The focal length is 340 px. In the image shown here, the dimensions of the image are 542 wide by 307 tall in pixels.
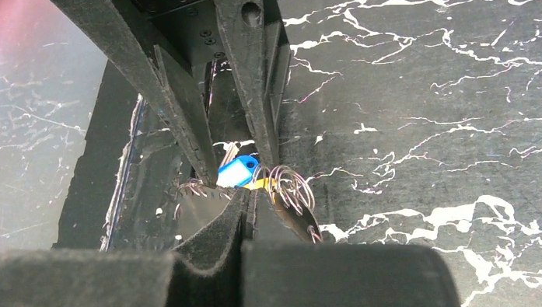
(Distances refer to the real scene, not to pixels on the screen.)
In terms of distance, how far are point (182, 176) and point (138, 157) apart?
51 mm

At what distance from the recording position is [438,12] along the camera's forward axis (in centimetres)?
28.5

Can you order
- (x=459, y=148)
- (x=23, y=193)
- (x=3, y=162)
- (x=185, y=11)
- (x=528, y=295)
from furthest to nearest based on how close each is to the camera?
(x=3, y=162) → (x=23, y=193) → (x=459, y=148) → (x=528, y=295) → (x=185, y=11)

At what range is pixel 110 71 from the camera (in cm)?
35.7

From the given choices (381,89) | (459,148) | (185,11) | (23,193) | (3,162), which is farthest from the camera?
(3,162)

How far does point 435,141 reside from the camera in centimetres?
23.7

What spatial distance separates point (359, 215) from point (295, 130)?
0.083m

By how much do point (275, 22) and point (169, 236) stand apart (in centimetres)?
17.8

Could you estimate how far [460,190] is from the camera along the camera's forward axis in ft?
0.718

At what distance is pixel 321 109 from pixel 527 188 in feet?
0.480

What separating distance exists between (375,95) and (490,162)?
3.63 inches

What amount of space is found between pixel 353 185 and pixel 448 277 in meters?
0.210

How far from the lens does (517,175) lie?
214mm

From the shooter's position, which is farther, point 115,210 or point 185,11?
point 115,210

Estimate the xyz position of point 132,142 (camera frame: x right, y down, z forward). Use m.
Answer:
(-0.126, -0.010, 0.306)

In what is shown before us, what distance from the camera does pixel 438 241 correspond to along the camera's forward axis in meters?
0.210

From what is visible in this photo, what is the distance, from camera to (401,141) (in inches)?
9.59

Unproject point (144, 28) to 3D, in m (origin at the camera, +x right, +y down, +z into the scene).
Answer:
(-0.056, -0.055, 0.147)

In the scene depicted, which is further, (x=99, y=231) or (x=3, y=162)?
(x=3, y=162)

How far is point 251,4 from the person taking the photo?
135mm

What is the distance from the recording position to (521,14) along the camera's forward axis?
10.39 inches

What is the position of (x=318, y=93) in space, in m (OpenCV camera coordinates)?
(0.039, -0.049, 0.279)

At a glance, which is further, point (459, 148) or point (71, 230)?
point (71, 230)
